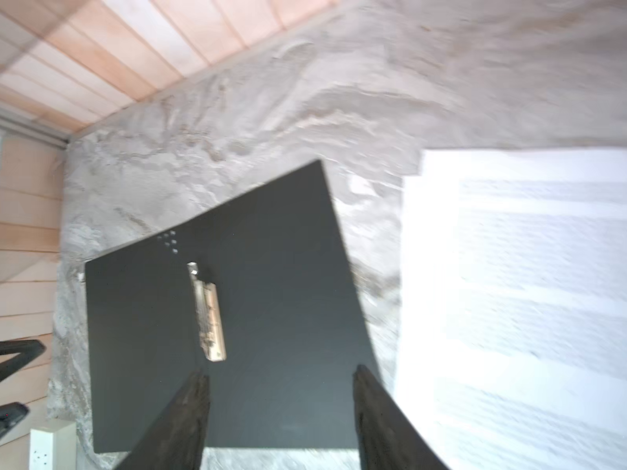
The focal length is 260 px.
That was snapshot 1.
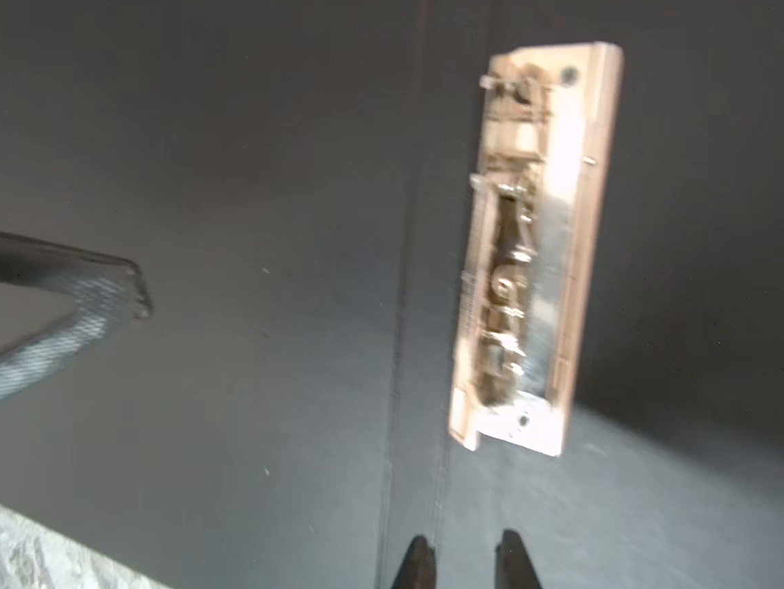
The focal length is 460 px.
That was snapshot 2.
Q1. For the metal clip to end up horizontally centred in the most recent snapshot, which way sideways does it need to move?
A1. left

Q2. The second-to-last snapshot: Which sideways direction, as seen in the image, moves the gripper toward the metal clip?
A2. left

